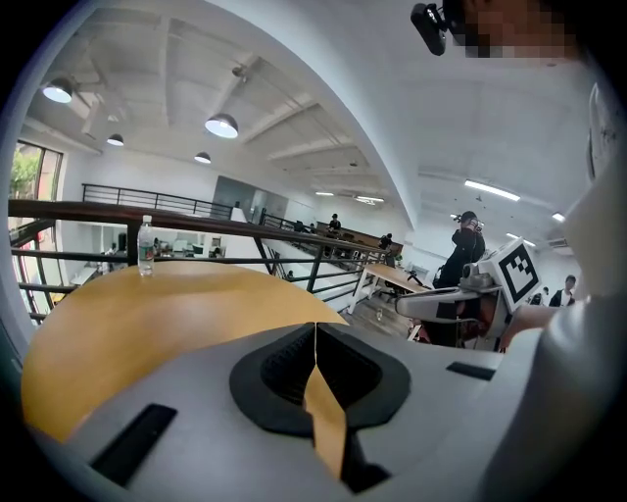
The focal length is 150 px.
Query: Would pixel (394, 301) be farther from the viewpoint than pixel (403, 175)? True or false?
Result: true
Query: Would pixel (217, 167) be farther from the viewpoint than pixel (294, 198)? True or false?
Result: false
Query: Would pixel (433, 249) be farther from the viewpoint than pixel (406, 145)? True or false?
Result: true
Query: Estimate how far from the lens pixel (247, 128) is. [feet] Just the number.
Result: 12.3
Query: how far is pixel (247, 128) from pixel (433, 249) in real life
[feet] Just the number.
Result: 26.5
